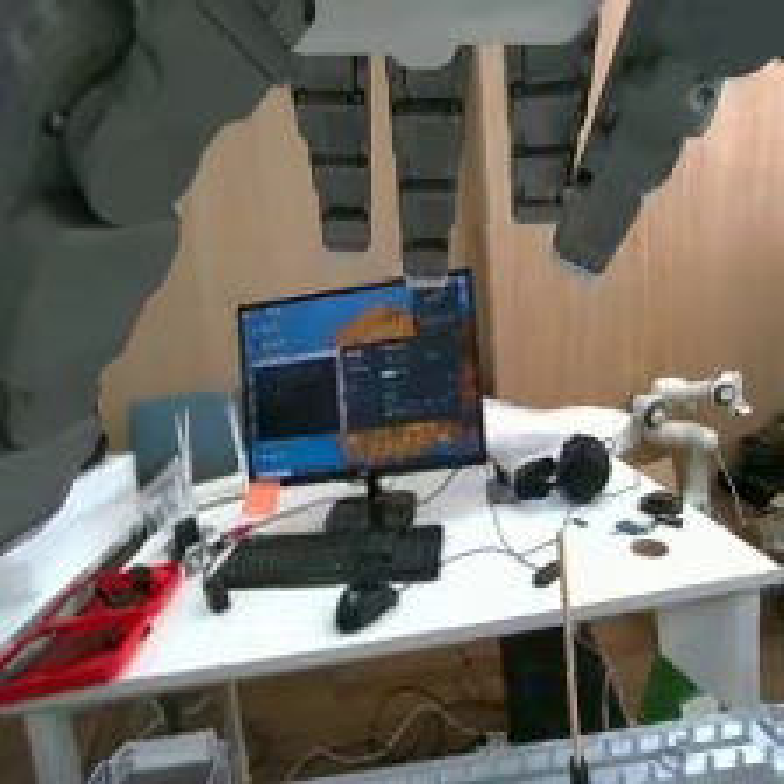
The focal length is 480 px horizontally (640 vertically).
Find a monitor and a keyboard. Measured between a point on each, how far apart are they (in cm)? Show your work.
Monitor: at (369, 383), depth ≈ 108.1 cm
Keyboard: at (411, 554), depth ≈ 89.6 cm
Offset across the image ≈ 25.9 cm
Depth offset = 108.1 - 89.6 = 18.5 cm
Straight-line distance = sqrt(offset across the image^2 + depth offset^2) = sqrt(25.9^2 + 18.5^2) = 31.8 cm
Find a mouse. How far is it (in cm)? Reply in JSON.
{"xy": [362, 607], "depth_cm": 74.7}
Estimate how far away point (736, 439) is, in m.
2.749
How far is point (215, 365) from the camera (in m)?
2.790
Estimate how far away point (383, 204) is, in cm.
274.1
